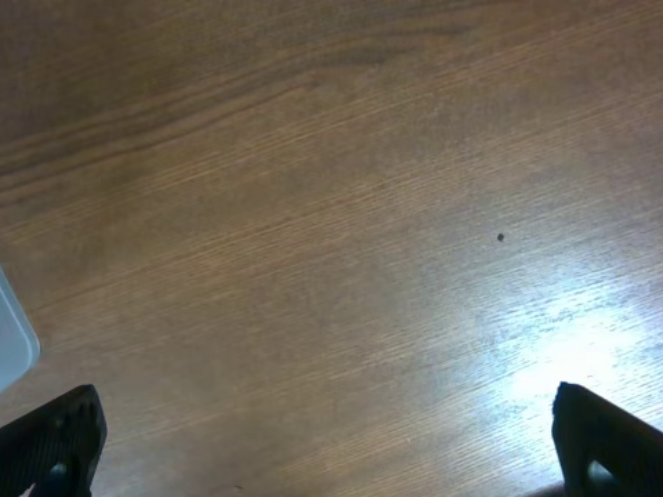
1. Where along the depth axis is point (495, 300), counting from the camera?
A) 0.296 m
B) 0.114 m
C) 0.184 m
D) 0.071 m
A
2. Using depth, how far is point (156, 329) from point (641, 274)?
A) 0.208 m
B) 0.491 m
C) 0.319 m
C
3. Tell me if point (173, 156) is beyond 0.6 m from the camera.
A) Yes
B) No
B
4. quick q: point (156, 329) under 0.6 m from the cam?
A) No
B) Yes
B
5. distance camera point (351, 366)
A) 0.295 m
B) 0.172 m
C) 0.868 m
D) 0.506 m
A
